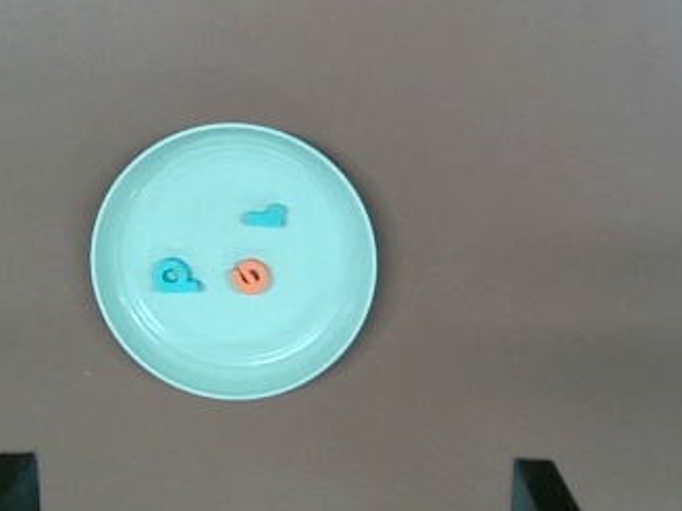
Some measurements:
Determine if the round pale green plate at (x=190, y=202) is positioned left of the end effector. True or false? True.
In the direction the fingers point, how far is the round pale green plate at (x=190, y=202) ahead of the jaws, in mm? 409 mm.
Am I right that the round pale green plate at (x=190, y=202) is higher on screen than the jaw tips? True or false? True.
